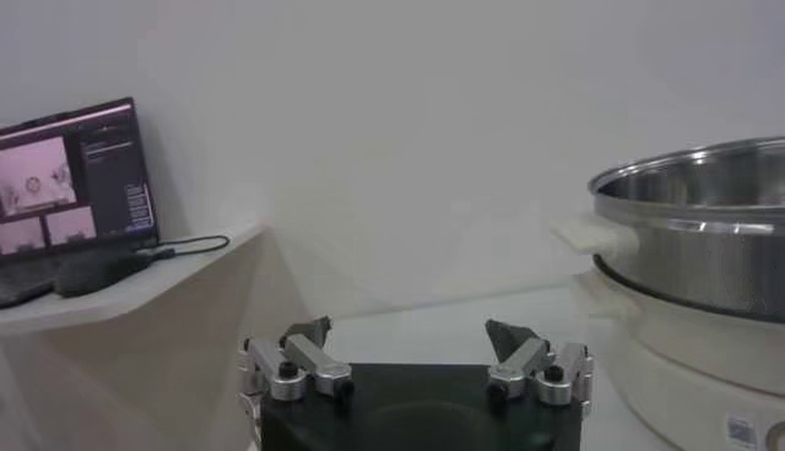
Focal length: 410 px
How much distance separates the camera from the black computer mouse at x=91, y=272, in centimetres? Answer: 46.5
